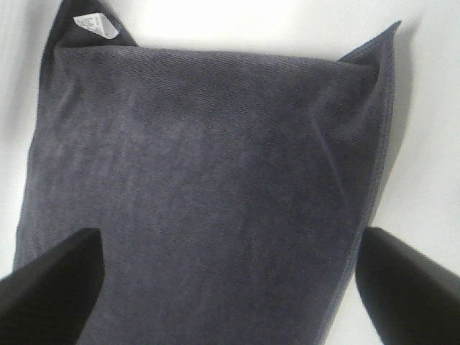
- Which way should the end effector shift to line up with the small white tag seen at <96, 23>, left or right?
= left
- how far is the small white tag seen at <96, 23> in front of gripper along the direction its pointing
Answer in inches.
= 9
